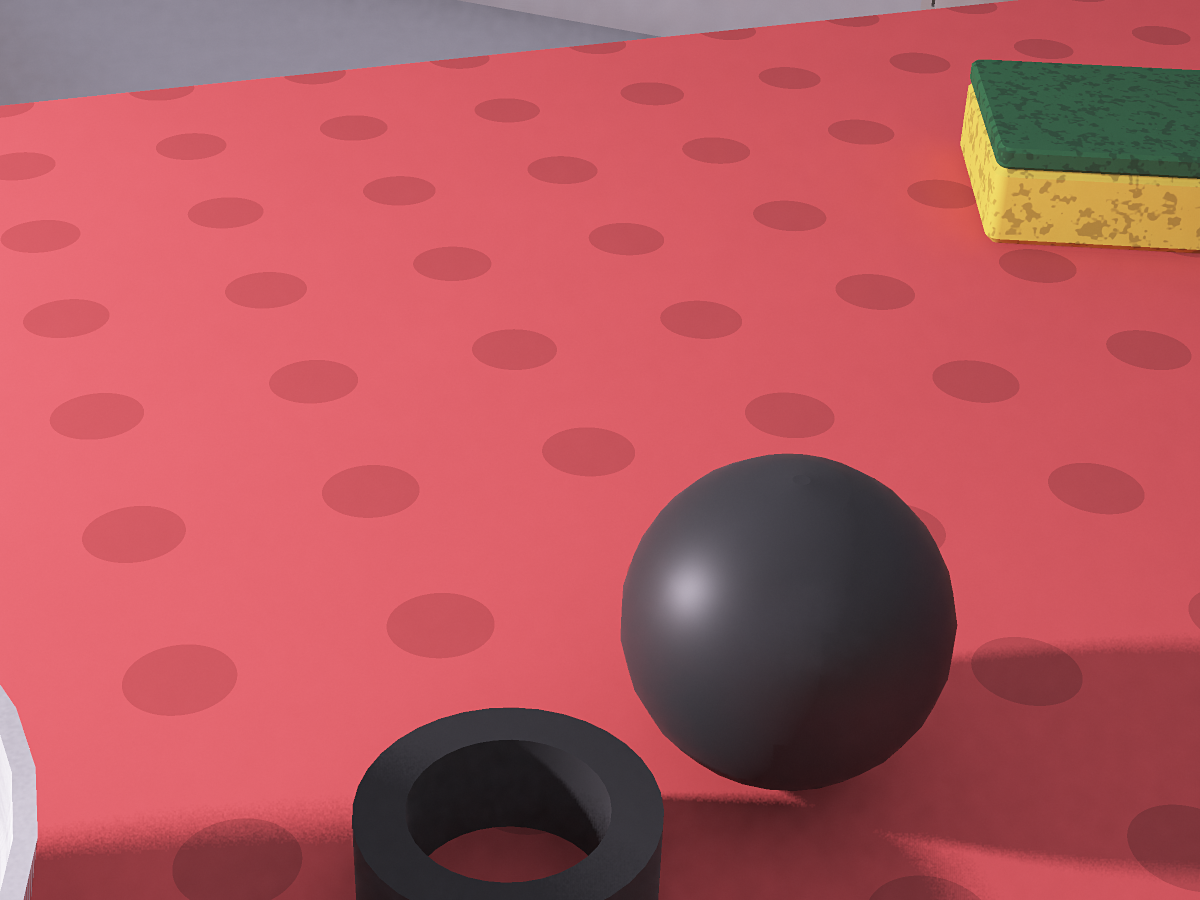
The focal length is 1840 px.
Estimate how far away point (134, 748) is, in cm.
32.3
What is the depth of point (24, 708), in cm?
33.1
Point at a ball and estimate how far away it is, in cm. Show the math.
Location: (788, 622)
Endpoints: (668, 503), (906, 740)
Size in the image = sqrt((906 - 668)^2 + (740 - 503)^2) = 336 px
Real size ≈ 5.5 cm
Depth = focal length * real size / size in the image = 1840 * 5.5 / 336 = 30.1 cm
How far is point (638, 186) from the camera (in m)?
0.54
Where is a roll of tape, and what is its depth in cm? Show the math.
Location: (507, 789)
Endpoints: (353, 803), (662, 803)
Size in the image = 662 - 353 = 309 px
Real size ≈ 4.8 cm
Depth = focal length * real size / size in the image = 1840 * 4.8 / 309 = 28.6 cm
